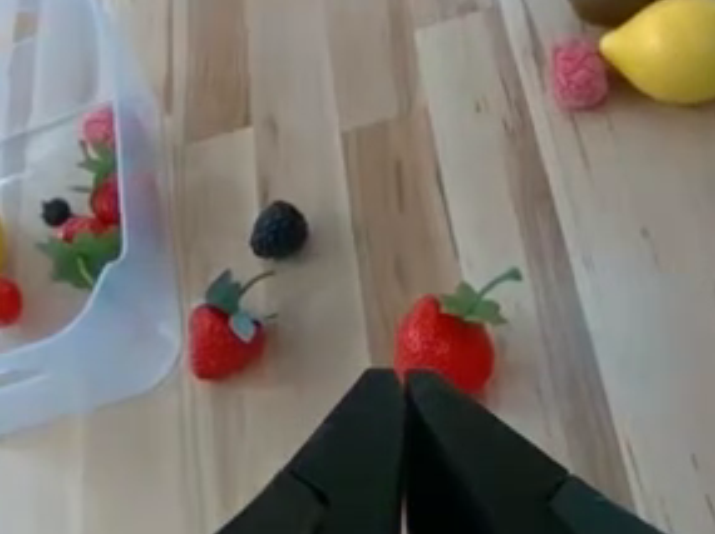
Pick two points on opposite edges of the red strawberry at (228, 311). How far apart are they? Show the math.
Real size ≈ 4.5 cm
Edges: (224, 376), (231, 273)
Size in pixels = sqrt((231 - 224)^2 + (376 - 273)^2) = 103 px
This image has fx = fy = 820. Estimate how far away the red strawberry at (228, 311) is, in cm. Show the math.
Depth = focal length * real size / size in pixels = 820 * 4.5 / 103 = 35.8 cm
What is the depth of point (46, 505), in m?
0.344
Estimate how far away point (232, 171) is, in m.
0.390
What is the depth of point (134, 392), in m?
0.354
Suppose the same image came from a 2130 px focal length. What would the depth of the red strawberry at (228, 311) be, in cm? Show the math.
Depth = focal length * real size / size in pixels = 2130 * 4.5 / 103 = 93.1 cm
